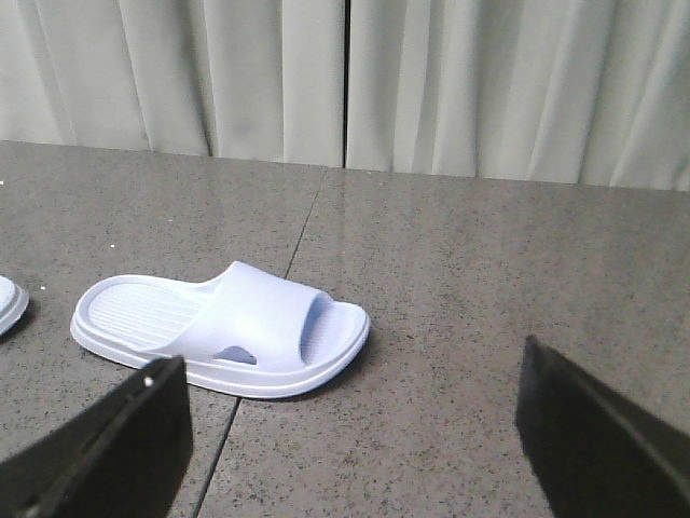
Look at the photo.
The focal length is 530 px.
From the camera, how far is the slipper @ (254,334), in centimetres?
39.6 cm
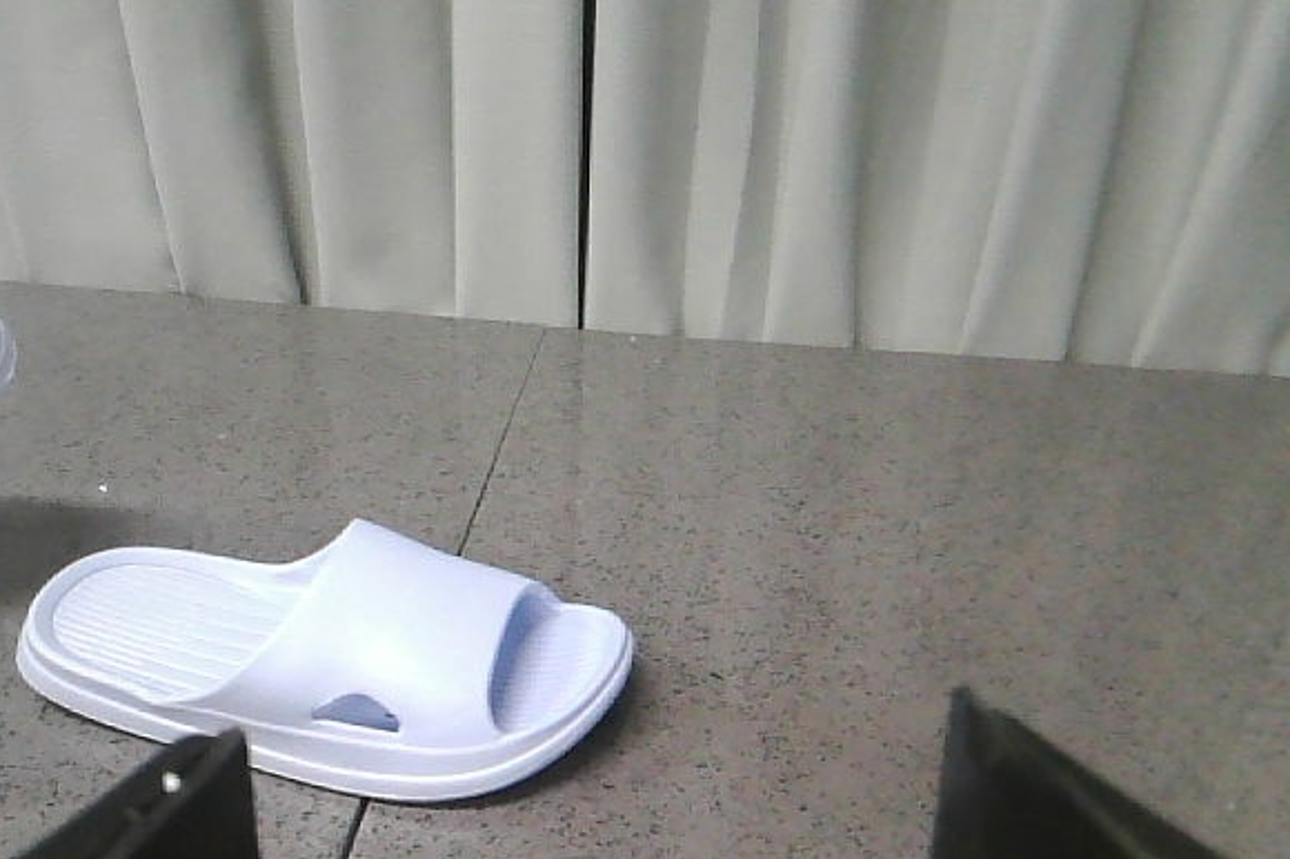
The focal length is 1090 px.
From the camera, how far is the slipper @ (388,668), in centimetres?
39.5 cm
